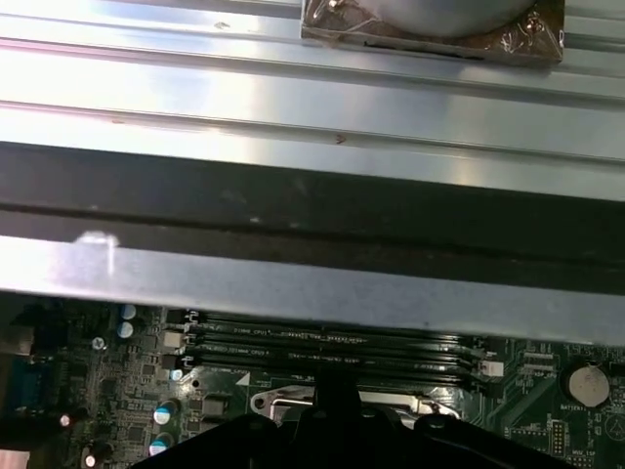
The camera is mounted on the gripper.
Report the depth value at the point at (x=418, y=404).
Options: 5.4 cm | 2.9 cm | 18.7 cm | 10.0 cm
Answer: 18.7 cm
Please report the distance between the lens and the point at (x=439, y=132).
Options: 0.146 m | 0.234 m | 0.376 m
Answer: 0.234 m
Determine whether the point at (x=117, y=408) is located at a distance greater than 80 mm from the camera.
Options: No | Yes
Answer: Yes
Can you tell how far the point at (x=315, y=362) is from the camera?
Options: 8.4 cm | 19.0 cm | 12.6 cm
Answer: 19.0 cm
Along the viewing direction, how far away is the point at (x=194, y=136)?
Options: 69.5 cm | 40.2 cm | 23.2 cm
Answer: 23.2 cm
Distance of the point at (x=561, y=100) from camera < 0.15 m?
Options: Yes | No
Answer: No
